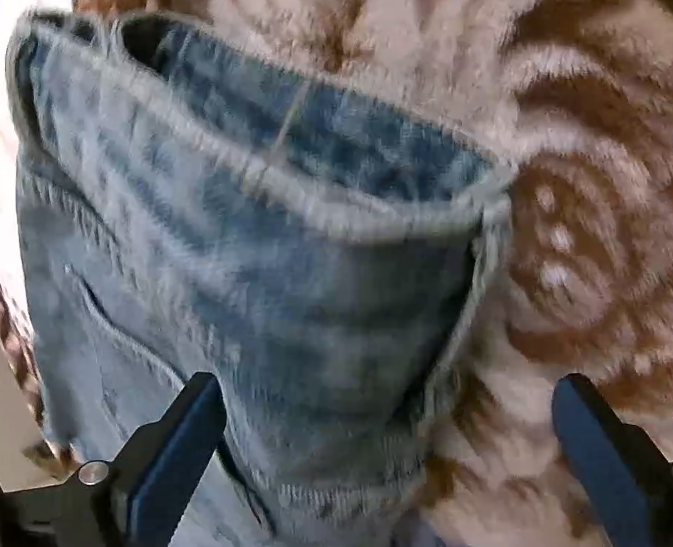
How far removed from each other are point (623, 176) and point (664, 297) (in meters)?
0.03

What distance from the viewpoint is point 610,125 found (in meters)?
0.09

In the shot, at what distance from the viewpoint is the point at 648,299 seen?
9.5 centimetres

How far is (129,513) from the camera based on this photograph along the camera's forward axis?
0.226 ft

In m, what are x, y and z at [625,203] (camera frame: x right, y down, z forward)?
(0.068, -0.016, 0.091)

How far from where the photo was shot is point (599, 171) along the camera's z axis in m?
0.09

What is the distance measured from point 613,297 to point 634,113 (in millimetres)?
47

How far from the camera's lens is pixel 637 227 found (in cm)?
9.1

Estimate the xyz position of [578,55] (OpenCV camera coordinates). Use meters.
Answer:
(0.054, -0.050, 0.084)

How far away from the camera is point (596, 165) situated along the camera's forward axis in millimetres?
92

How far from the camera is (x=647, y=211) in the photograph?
88mm

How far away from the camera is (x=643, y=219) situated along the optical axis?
0.292 feet

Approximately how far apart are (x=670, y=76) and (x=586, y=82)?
0.81 inches

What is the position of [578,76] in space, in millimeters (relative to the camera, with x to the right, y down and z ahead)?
(55, -45, 86)

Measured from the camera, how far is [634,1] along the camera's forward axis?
0.231 ft
